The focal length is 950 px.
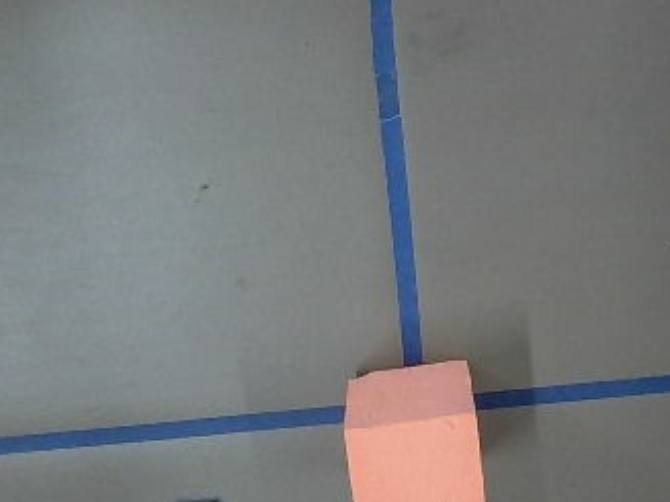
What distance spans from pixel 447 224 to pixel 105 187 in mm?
169

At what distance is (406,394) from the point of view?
47.1 centimetres

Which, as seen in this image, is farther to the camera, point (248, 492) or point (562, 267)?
point (248, 492)

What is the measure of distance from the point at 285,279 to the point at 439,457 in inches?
4.62

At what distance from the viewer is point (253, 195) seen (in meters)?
0.48

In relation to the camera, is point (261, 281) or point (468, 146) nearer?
point (468, 146)

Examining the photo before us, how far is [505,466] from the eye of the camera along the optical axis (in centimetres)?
51.7

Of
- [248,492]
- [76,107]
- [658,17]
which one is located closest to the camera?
[658,17]

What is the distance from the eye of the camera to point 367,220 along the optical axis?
0.48 metres

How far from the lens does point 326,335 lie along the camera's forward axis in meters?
0.50

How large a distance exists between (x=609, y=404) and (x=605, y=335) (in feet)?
0.13

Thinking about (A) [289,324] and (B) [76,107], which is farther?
(A) [289,324]

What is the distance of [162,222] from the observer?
19.04 inches

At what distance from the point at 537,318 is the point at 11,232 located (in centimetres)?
26.7

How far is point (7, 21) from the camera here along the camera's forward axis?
0.46 metres

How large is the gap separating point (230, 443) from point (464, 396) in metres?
0.14

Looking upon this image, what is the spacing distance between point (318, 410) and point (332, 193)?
0.12 m

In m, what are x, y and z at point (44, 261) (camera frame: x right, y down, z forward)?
(-0.144, 0.004, 0.495)

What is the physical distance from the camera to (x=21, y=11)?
1.487 ft

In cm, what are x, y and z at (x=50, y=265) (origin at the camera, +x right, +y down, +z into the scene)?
(-14.1, 0.6, 49.6)

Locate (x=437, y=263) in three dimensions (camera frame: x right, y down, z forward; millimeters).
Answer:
(52, 6, 481)

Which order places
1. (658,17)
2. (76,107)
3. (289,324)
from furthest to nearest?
(289,324) > (76,107) > (658,17)

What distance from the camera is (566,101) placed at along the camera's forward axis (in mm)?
448
